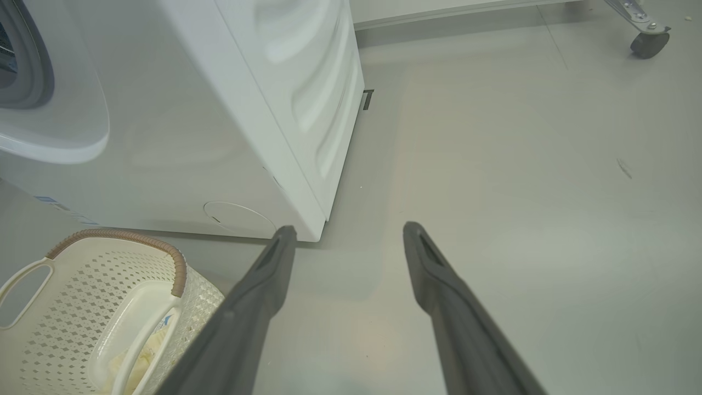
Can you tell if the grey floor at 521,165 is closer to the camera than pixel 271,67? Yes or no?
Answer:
no
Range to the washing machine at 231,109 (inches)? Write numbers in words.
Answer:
nine inches
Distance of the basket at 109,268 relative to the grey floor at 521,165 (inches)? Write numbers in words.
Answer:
twenty-nine inches
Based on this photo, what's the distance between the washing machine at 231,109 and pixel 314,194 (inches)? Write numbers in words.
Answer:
seven inches
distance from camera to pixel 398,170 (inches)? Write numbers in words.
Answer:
twenty inches
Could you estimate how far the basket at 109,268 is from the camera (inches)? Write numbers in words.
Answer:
eighteen inches
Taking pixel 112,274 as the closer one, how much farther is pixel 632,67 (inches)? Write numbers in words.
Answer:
four inches
